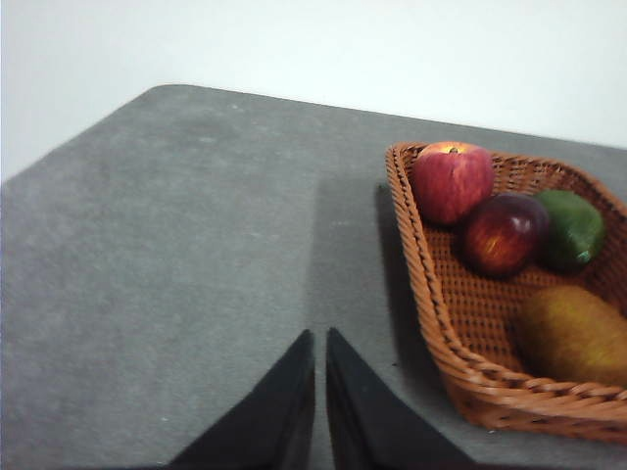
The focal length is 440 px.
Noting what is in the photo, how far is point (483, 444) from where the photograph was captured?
0.23 meters

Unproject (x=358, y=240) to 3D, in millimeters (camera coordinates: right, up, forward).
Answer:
(32, -4, 383)

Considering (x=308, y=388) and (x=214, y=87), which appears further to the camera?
(x=214, y=87)

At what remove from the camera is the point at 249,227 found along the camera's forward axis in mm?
377

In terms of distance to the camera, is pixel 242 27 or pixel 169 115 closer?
pixel 169 115

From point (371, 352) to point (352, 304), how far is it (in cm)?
4.5

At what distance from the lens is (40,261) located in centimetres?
30.7

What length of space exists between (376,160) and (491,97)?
0.27 metres

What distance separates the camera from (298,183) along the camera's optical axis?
0.46m

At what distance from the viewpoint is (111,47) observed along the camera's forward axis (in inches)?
25.95

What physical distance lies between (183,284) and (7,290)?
0.347ft

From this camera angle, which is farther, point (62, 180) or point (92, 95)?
point (92, 95)

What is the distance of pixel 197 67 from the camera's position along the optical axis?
677mm

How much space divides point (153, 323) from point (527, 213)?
265mm

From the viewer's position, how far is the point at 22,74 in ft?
2.19

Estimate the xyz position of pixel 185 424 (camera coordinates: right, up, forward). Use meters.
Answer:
(-0.067, -0.094, 0.221)

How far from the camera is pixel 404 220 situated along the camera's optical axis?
307mm
